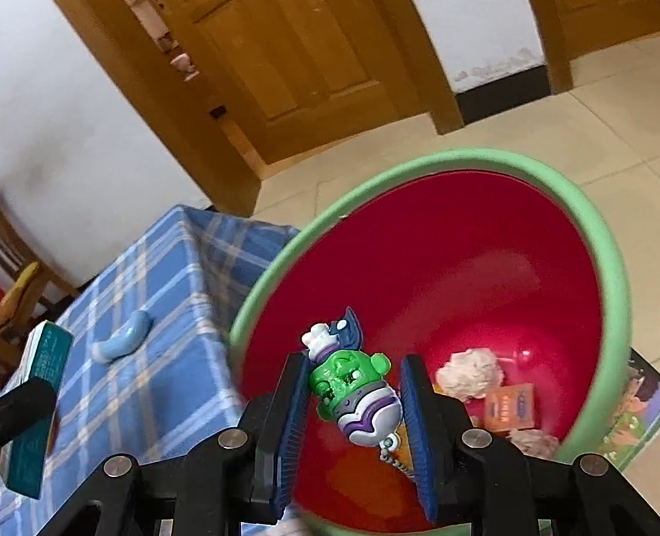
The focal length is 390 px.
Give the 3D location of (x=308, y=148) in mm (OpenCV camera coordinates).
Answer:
(-98, -522, 1654)

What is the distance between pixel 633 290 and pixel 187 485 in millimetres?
836

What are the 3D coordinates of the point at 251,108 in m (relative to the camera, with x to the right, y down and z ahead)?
(-0.348, -0.685, 1.559)

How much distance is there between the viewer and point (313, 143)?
1626 mm

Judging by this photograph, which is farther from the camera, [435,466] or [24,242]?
[24,242]

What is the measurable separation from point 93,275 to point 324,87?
1501mm

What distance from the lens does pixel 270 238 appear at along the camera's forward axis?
52.6 cm

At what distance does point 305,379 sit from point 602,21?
5.868 feet

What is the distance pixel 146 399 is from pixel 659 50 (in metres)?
1.903

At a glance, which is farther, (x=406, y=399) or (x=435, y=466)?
(x=406, y=399)

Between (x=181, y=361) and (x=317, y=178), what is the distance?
131.8cm

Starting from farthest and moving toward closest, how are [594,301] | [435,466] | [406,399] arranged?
[594,301] > [406,399] > [435,466]

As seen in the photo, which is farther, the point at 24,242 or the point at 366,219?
the point at 24,242

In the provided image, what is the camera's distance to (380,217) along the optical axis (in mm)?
294

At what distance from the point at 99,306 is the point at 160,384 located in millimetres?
211

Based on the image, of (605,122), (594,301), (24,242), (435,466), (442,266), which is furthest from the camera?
(24,242)

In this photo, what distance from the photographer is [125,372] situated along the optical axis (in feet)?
0.878

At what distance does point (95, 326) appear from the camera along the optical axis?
354mm

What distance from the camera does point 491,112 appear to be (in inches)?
46.62

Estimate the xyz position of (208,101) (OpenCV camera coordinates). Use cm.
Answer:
(-57.1, -76.2, 162.0)

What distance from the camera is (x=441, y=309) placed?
1.201 feet

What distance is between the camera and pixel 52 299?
1.849 m

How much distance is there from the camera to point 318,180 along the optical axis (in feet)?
4.825
